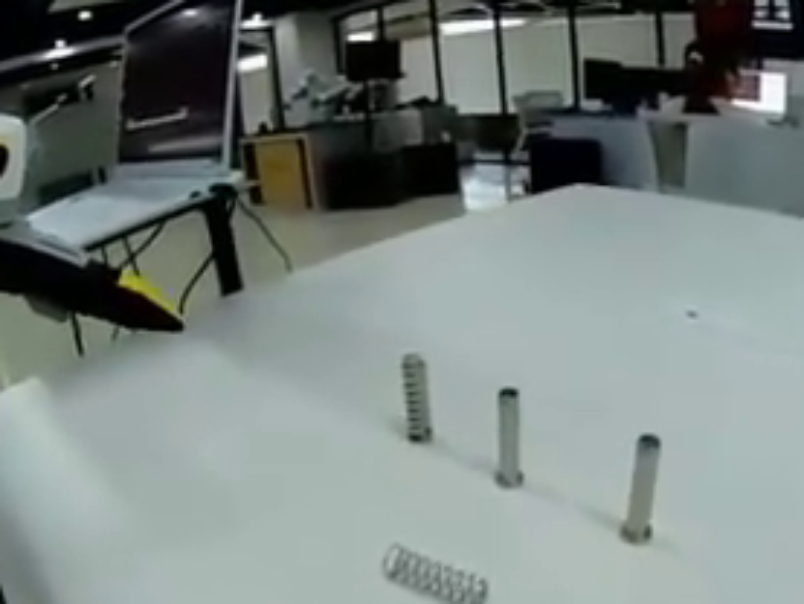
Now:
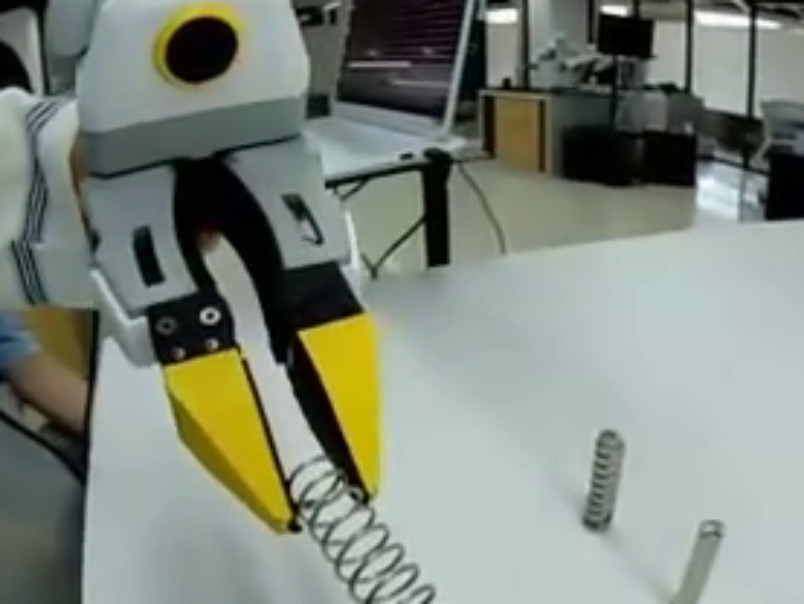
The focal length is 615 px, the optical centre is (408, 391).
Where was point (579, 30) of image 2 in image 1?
[327, 63]
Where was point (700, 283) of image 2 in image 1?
[469, 255]
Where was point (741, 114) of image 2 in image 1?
[496, 113]
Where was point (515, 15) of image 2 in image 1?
[264, 60]
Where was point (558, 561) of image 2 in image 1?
[395, 469]
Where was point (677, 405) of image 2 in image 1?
[465, 345]
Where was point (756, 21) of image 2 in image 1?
[500, 22]
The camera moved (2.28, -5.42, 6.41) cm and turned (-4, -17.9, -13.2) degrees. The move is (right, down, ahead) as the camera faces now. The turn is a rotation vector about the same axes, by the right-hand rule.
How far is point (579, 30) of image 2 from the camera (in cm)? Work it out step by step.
Match in image 1: (327, 63)
Lens distortion: too large to triangulate
Depth ≈ 522.4 cm
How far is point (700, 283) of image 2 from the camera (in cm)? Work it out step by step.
Match in image 1: (469, 255)
Lens distortion: too large to triangulate
Depth ≈ 63.9 cm
